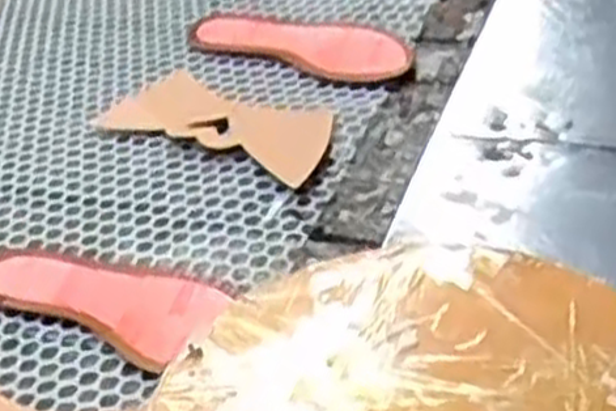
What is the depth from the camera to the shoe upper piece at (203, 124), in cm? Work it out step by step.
Opposite edges: (116, 102), (319, 165)
Actual span across the line of sight ≈ 17.0 cm
Span in pixels = sqrt((319 - 116)^2 + (165 - 102)^2) = 213 px
Focal length ≈ 980 px
Depth = focal length * actual span / span in pixels = 980 * 17.0 / 213 = 78.2 cm
